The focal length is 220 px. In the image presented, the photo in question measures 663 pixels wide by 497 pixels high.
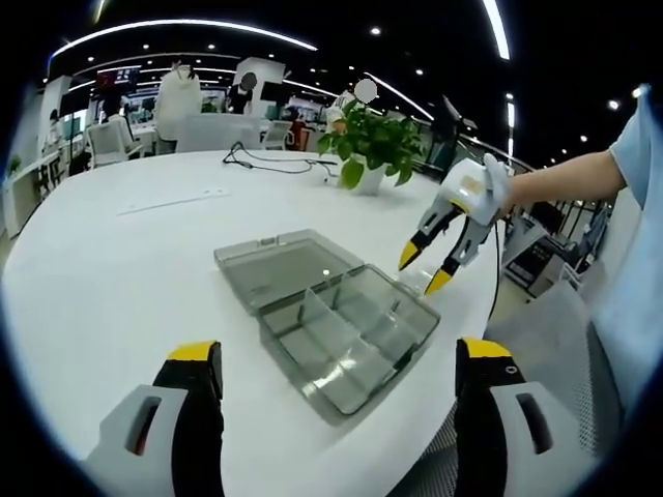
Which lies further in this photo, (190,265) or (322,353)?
(190,265)

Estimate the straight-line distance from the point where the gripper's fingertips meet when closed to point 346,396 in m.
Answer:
0.090

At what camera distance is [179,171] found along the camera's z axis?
0.542 metres

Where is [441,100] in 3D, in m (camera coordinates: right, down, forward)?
(0.989, -1.374, 1.541)

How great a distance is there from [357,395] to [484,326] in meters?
0.252

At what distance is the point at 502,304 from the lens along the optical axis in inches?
64.96

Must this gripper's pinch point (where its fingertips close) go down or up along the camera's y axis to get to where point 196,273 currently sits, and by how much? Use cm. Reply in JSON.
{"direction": "up", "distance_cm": 2.4}

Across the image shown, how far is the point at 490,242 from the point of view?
0.692m

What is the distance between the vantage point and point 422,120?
14.101 ft

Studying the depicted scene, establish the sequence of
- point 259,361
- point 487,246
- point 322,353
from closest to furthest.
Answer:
point 259,361 < point 322,353 < point 487,246

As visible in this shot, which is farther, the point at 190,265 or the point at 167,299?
the point at 190,265

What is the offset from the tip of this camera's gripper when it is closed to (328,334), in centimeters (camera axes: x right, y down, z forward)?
(-1.2, 3.6, 10.6)

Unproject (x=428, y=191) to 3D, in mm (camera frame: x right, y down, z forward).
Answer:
(543, -332, 1187)

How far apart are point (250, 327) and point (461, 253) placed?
0.270 meters

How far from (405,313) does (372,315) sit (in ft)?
0.136

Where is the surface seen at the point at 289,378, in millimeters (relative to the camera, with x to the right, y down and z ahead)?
(-42, 118, 167)

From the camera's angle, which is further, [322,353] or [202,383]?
[322,353]

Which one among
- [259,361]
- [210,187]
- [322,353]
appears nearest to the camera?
[259,361]

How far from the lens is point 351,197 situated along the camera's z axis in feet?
2.147

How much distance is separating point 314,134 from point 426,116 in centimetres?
270.2

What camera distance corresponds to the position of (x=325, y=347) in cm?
20.7

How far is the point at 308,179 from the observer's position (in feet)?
2.340

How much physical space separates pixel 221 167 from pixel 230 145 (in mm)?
438

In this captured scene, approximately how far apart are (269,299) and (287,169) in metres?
0.668

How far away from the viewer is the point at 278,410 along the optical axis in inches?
5.41

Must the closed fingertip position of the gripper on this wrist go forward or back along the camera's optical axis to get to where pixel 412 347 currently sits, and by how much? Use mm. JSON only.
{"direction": "forward", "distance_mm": 59}

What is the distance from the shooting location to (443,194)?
0.224 metres
